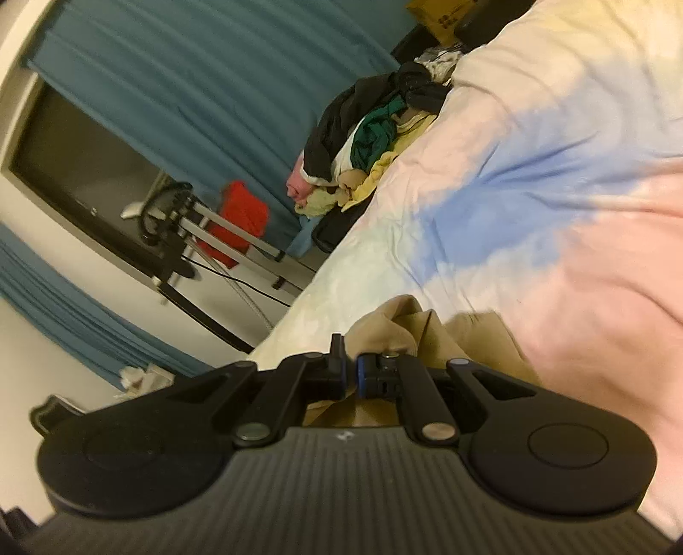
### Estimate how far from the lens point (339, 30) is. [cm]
118.0

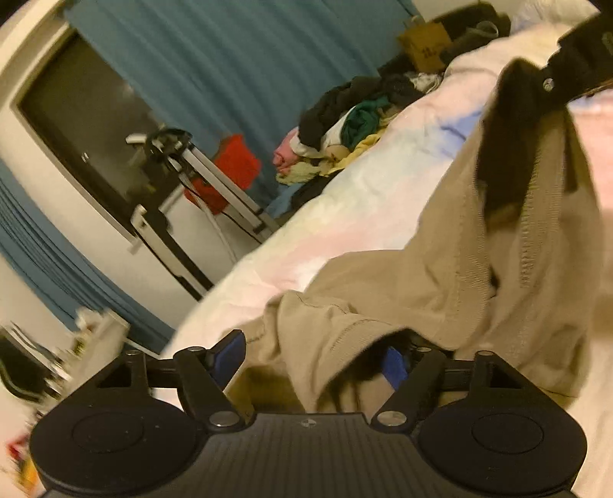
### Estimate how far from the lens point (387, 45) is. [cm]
127.5

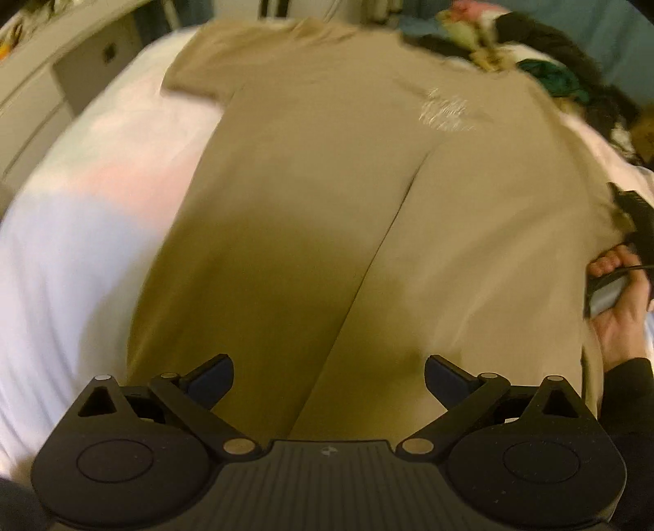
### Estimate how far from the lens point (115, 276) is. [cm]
18.5

